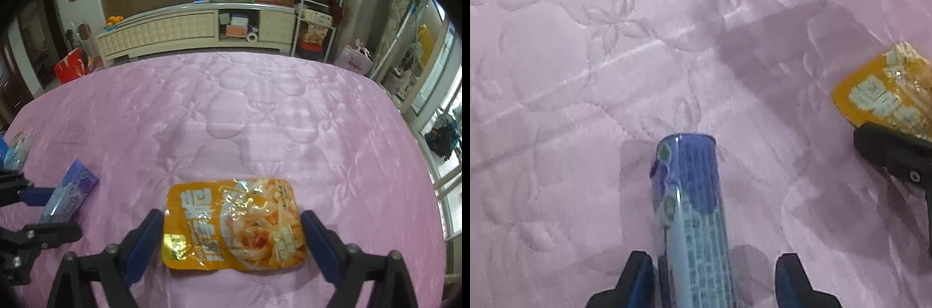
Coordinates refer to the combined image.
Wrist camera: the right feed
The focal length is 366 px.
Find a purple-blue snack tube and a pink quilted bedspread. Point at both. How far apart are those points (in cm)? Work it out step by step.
Purple-blue snack tube: pixel (697, 261), depth ≈ 10.9 cm
Pink quilted bedspread: pixel (528, 52), depth ≈ 15.3 cm
Gap across the image ≈ 11.8 cm
Depth gap = 15.3 - 10.9 = 4.4 cm
Straight-line distance = √(gap across the image² + depth gap²) = √(11.8² + 4.4²) = 12.6 cm
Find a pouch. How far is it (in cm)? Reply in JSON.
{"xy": [903, 103], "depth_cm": 16.8}
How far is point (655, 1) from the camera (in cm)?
17.7
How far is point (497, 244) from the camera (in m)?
0.117
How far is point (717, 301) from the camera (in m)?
0.106
